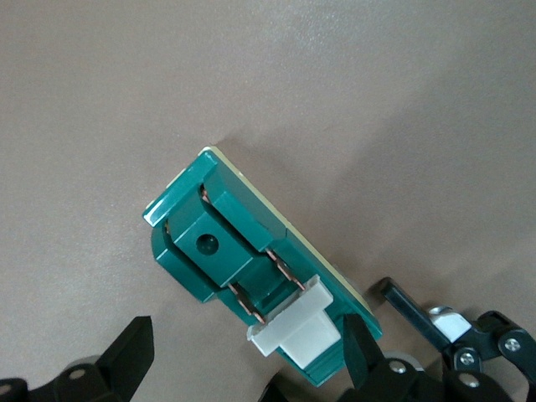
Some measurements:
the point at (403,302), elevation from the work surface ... 18 mm.
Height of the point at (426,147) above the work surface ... 0 mm.
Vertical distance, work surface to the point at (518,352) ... 36 mm.
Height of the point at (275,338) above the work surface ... 45 mm.
